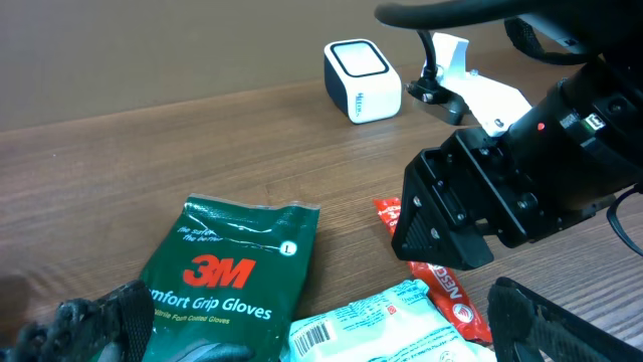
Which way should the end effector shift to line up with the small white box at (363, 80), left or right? Right.
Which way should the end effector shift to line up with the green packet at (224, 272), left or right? Left.
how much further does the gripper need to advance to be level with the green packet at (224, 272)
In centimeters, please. 13.2cm.
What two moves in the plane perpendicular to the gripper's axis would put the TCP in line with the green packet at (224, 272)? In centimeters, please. 7.8cm to the left / 10.8cm down.
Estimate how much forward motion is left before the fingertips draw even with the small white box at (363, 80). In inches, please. 16.0in.
